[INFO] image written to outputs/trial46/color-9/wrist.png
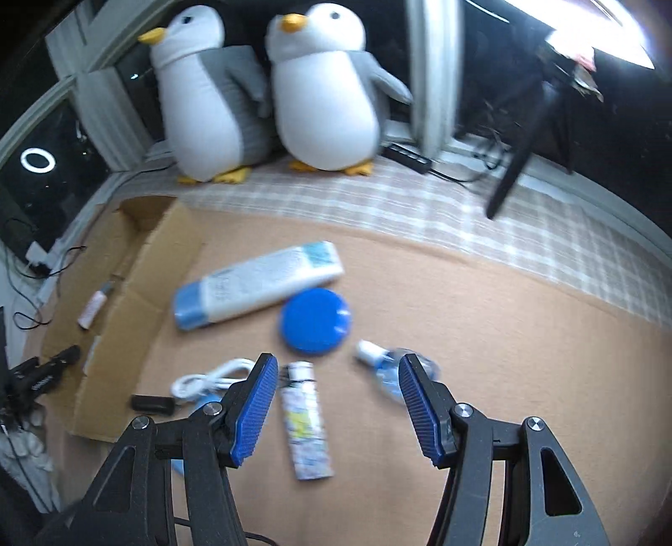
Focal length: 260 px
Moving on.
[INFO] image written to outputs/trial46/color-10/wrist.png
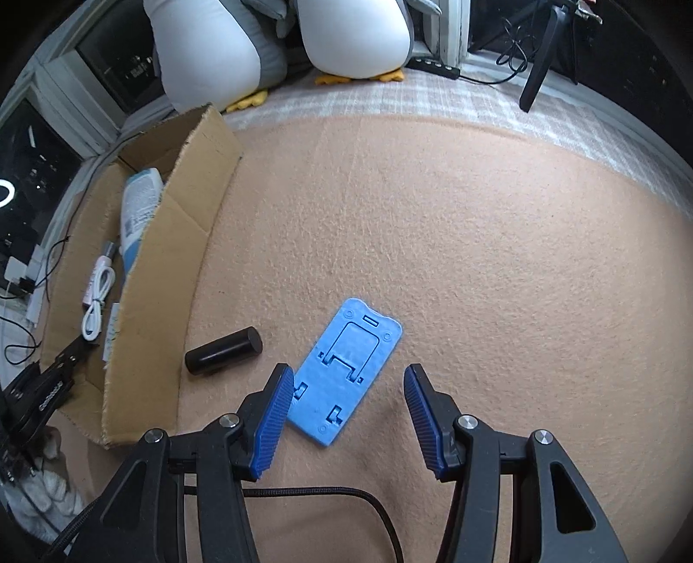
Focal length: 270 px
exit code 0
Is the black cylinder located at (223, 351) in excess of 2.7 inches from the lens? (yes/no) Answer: yes
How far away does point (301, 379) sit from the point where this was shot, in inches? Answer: Approximately 5.4 inches.
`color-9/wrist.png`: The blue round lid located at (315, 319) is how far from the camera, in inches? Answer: About 7.2 inches.
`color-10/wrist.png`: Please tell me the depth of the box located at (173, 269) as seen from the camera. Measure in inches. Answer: I'd estimate 5.6 inches.
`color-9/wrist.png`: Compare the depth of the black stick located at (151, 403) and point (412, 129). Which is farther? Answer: Point (412, 129) lies farther out.
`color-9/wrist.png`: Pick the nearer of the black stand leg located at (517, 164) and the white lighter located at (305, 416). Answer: The white lighter is closer.
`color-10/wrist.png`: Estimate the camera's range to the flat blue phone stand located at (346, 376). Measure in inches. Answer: Depth: 5.3 inches.
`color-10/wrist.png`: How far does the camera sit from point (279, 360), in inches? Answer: Around 5.9 inches.
